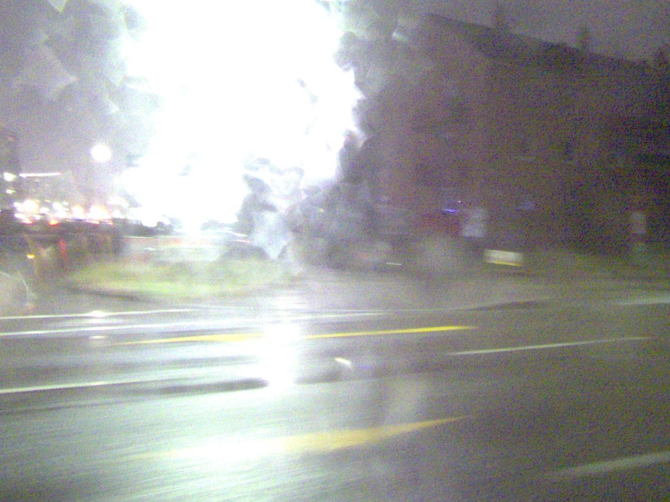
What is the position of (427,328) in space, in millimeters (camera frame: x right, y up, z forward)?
(1330, -1067, 8505)

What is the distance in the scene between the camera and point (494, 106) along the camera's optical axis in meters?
29.2

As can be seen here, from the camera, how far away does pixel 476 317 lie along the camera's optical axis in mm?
9492

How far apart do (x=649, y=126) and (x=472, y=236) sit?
11271 mm

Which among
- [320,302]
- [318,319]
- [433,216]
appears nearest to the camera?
[318,319]

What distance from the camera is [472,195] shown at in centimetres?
2945

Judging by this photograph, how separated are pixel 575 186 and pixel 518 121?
5.40 m

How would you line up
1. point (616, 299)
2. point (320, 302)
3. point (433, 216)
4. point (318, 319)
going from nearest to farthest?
point (318, 319) < point (320, 302) < point (616, 299) < point (433, 216)

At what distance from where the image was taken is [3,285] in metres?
14.1

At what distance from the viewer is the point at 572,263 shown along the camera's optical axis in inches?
709

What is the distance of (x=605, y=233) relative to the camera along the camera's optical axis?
27428 millimetres

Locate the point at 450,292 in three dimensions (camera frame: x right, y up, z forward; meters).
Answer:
(2.37, -0.82, 12.09)

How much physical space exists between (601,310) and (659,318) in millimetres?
842

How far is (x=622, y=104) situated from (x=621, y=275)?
21.2 m

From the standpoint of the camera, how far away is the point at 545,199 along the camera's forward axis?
102 feet

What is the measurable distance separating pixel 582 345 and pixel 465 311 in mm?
2811

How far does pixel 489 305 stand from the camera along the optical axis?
10850 millimetres

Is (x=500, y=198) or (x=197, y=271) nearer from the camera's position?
(x=197, y=271)

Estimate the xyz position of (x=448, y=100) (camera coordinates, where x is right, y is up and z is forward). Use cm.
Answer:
(575, 741, 2943)

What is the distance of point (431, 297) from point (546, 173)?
22220mm

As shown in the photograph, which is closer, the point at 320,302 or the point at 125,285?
the point at 320,302

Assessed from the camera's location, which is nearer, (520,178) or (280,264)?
(280,264)

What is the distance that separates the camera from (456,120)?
29.6m
